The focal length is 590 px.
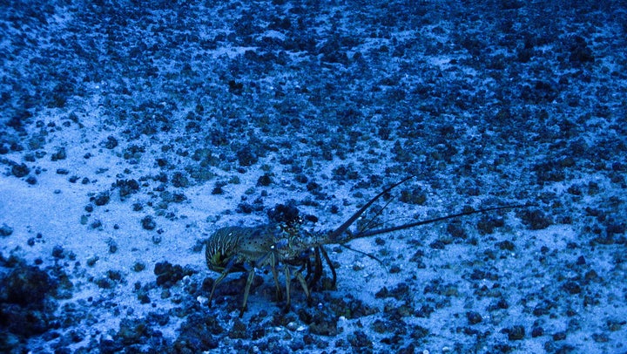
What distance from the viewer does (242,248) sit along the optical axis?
460 cm

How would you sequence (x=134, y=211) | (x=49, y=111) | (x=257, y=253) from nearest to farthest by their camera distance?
(x=257, y=253) → (x=134, y=211) → (x=49, y=111)

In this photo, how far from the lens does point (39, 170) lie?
19.1 feet

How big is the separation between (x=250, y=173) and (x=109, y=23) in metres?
3.75

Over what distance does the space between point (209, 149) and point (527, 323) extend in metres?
3.75

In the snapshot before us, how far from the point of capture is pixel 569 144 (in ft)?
20.6

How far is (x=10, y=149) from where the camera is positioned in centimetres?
599

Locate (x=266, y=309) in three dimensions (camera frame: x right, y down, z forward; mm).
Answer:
(-356, 1015, 4531)

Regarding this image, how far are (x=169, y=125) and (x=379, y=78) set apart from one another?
2769 millimetres

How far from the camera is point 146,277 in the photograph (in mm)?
4859

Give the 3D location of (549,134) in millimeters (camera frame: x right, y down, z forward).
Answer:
(2593, -463, 6500)

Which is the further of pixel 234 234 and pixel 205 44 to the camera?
pixel 205 44

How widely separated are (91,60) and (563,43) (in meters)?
6.22

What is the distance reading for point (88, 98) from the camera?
6887mm

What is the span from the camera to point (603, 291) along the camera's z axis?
4324 millimetres

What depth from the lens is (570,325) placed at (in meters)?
4.07

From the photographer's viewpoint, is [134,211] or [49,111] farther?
[49,111]

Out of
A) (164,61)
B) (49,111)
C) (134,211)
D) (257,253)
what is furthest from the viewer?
(164,61)

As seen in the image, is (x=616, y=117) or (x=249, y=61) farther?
(x=249, y=61)

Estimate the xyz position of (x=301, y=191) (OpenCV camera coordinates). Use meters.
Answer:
(-0.12, 0.14, 5.95)

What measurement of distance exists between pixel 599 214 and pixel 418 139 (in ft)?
7.01

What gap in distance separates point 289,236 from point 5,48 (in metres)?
4.83

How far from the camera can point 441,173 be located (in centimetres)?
608
